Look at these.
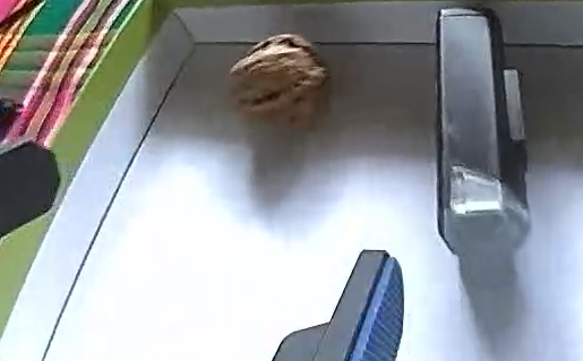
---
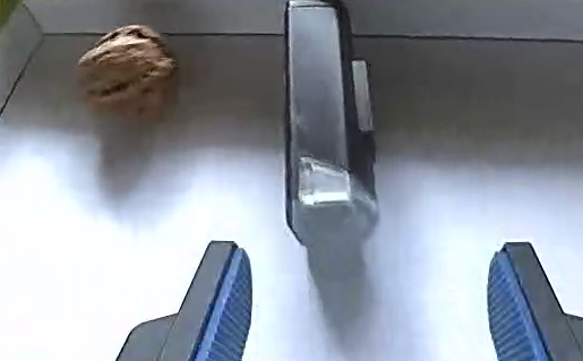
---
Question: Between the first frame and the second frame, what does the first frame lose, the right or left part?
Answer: Right.

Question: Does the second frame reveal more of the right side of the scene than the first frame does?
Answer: Yes.

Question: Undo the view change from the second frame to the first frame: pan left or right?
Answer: Right.

